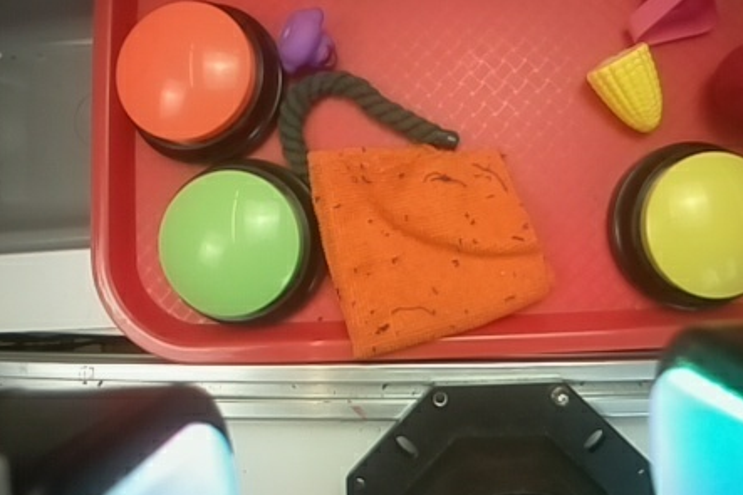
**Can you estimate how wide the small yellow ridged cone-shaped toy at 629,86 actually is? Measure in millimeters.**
30 mm

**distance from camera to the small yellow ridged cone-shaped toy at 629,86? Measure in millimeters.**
277 mm

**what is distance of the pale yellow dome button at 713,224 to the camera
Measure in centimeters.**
26.2 cm

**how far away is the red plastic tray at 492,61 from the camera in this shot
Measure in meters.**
0.300 m

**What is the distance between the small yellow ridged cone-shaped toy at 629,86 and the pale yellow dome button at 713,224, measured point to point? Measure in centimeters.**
7.9 cm

